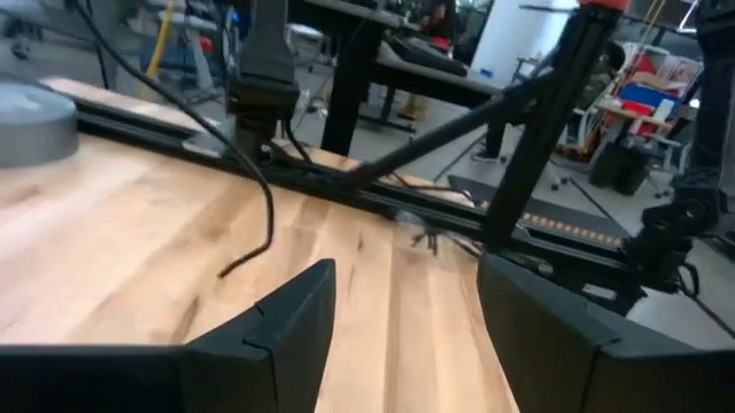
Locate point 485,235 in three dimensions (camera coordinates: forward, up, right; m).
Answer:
(0.540, -0.037, 0.166)

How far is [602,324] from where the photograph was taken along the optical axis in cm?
6.5

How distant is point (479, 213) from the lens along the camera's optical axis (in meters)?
0.589

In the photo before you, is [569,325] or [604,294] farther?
[604,294]

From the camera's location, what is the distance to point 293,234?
1.452ft

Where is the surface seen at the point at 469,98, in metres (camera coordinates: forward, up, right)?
(0.912, 0.275, 0.242)

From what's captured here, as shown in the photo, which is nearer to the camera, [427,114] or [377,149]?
[377,149]

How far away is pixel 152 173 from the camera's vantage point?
47.7 centimetres

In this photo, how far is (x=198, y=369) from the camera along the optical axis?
1.54 inches

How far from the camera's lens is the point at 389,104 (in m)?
3.587

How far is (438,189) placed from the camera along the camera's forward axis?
650mm

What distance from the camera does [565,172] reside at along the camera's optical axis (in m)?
3.795

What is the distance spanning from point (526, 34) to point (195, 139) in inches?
232.61

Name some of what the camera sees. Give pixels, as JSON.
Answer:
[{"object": "loose thin black strand", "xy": [270, 215]}]

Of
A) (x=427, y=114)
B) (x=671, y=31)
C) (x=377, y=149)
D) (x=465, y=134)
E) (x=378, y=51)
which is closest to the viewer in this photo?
(x=465, y=134)

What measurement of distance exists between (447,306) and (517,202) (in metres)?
0.200

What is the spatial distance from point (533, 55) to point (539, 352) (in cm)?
631.2

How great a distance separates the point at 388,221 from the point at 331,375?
0.276 m
